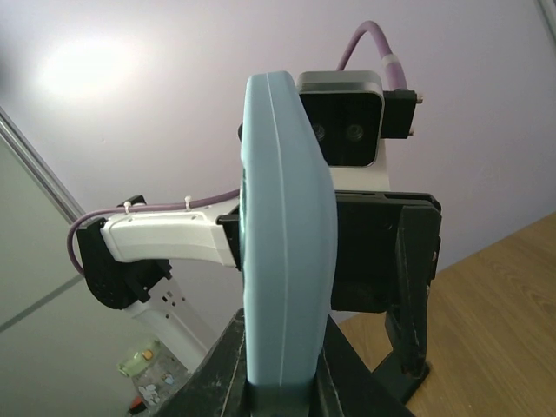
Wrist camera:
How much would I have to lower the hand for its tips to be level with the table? approximately 379 mm
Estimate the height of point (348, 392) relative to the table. approximately 383 mm
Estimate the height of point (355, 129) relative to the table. approximately 405 mm
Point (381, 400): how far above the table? approximately 381 mm
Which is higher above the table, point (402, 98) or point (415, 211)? point (402, 98)
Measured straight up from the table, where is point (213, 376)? approximately 395 mm
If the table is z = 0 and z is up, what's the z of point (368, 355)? approximately 0 mm
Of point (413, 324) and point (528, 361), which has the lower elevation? point (528, 361)
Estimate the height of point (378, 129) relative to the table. approximately 399 mm
